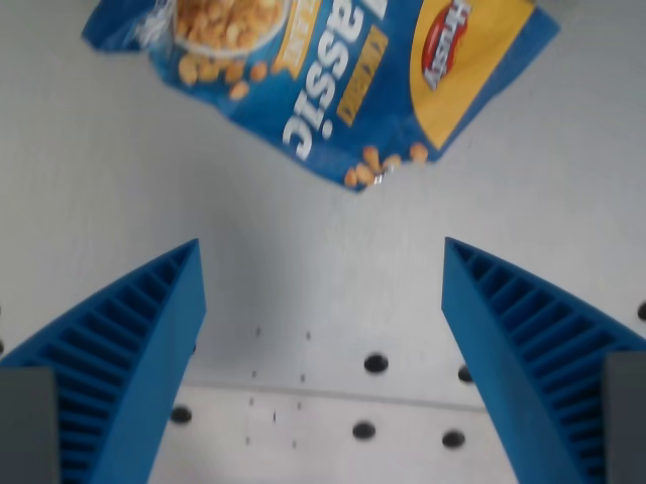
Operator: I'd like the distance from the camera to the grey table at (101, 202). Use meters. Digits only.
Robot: 0.397
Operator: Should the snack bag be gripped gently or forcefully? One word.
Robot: Gently
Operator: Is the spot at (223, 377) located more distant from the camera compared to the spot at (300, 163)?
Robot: Yes.
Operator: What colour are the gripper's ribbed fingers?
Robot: The ribbed fingers are blue.
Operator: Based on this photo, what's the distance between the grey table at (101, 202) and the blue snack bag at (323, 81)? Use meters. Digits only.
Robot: 0.164
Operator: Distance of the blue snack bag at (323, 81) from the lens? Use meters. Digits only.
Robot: 0.354
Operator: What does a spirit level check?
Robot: It checks whether a surface is level or plumb.
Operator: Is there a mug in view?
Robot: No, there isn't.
